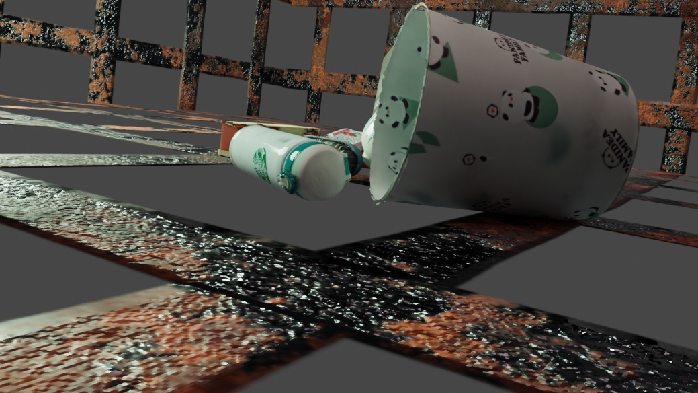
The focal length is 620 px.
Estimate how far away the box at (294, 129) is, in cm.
105.8
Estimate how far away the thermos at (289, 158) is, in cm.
71.1
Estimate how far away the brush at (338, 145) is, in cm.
92.5
